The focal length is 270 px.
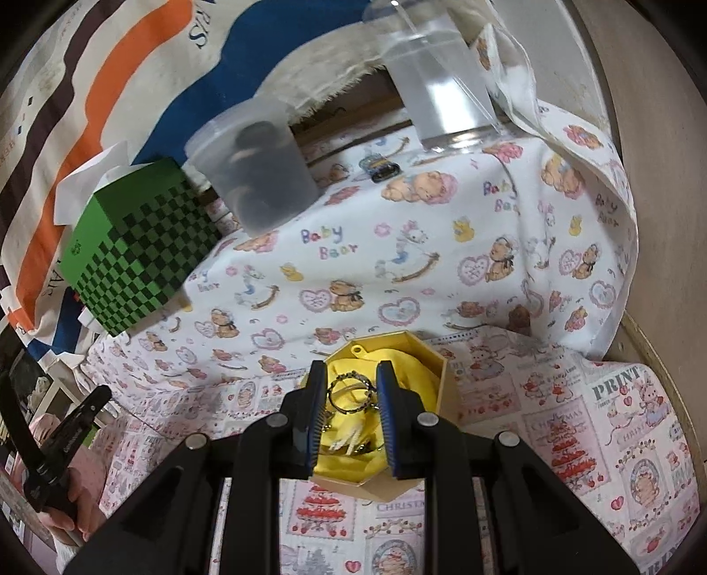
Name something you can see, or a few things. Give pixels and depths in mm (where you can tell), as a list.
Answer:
- ring (351, 394)
- box (449, 385): 153 mm

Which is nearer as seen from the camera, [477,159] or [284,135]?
[477,159]

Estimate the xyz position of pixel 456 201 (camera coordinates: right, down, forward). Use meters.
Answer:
(0.069, -0.063, 0.160)

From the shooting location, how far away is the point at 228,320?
0.250 m

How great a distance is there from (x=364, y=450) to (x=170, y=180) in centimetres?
33.1

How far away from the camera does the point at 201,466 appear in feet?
0.170

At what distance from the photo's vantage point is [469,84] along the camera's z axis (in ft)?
0.464

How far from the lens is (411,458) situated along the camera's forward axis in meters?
0.065

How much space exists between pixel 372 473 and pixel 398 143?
27.1cm

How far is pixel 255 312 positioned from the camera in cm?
24.2

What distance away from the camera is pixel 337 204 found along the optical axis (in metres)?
0.182

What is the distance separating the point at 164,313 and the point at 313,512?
0.825 feet

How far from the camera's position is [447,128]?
0.175 metres

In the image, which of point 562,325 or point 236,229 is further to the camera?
point 236,229

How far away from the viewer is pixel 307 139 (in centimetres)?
26.9

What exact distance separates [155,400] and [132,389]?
101 mm

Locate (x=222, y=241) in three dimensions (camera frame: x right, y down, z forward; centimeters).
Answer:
(-14.2, -6.3, 27.0)

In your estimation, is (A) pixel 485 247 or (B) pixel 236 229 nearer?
(A) pixel 485 247
